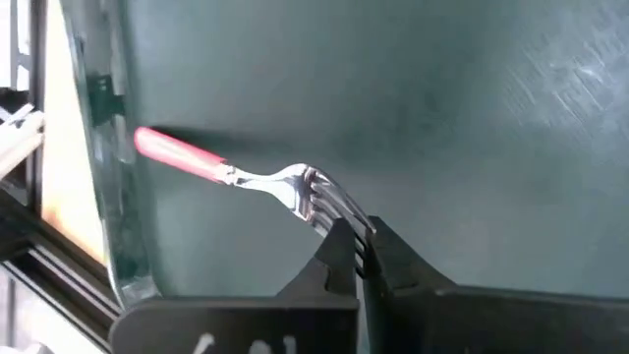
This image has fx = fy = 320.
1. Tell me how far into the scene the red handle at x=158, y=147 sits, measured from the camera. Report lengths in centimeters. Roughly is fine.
19
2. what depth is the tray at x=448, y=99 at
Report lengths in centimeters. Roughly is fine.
14
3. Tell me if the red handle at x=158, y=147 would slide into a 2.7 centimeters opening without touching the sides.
yes
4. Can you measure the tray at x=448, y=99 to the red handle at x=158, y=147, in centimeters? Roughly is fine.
16
